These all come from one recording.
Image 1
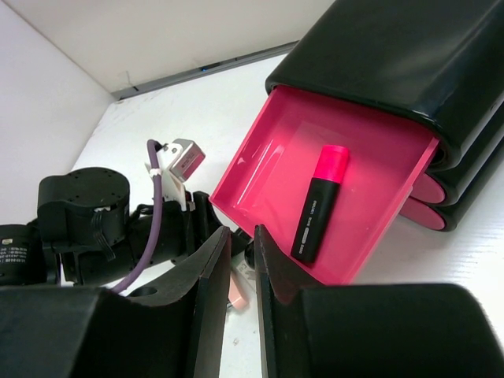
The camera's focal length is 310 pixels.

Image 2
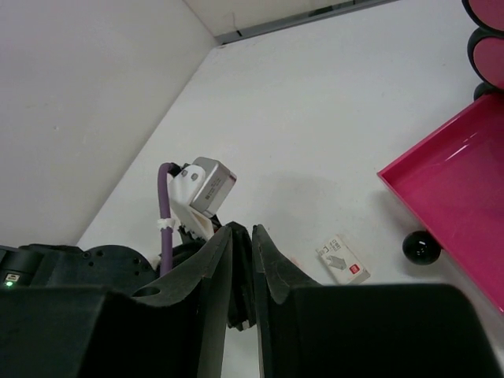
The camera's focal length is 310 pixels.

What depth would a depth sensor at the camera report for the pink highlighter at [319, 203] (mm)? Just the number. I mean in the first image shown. 267
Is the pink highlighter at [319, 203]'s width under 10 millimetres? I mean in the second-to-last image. No
